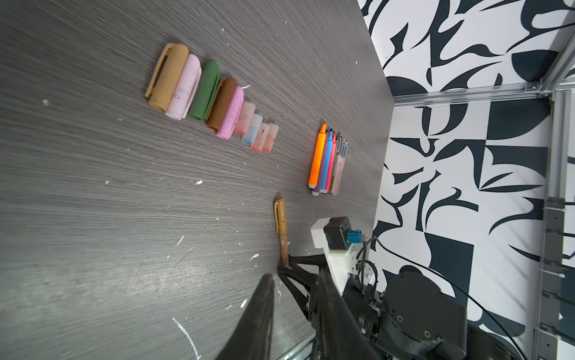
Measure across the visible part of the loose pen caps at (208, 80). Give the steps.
Actual span: about 6.1 cm
Endpoints: (197, 119), (215, 60)
Span in pixels = sqrt((215 - 197)^2 + (119 - 60)^2) = 62 px
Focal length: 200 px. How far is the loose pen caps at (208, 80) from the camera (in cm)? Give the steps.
Depth = focal length * actual span / span in pixels = 200 * 6.1 / 62 = 19.7 cm
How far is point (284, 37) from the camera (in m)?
0.29
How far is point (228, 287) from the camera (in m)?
0.26
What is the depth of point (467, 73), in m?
0.65
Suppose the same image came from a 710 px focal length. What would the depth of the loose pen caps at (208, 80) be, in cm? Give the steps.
Depth = focal length * actual span / span in pixels = 710 * 6.1 / 62 = 69.9 cm
